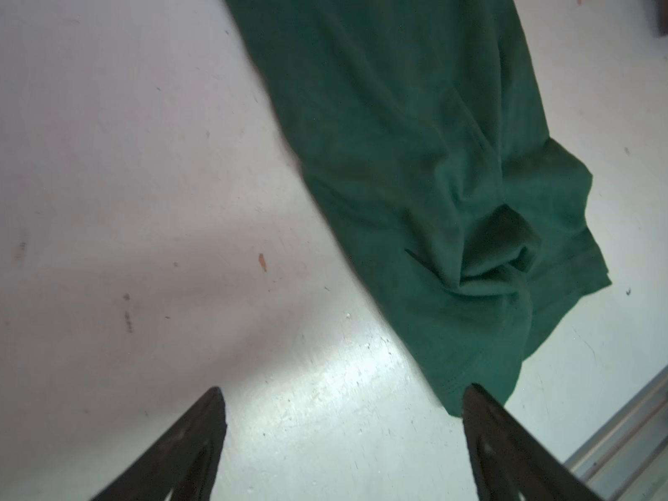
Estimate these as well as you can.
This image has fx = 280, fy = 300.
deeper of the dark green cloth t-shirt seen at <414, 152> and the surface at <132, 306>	The dark green cloth t-shirt seen at <414, 152>.
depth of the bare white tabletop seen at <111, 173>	14.1 centimeters.
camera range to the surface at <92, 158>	13.9 centimeters.
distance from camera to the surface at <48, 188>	13.4 centimeters.
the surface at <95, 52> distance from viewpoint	14.2 centimeters.
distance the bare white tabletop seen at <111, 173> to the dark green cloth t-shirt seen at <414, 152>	16.7 centimeters.
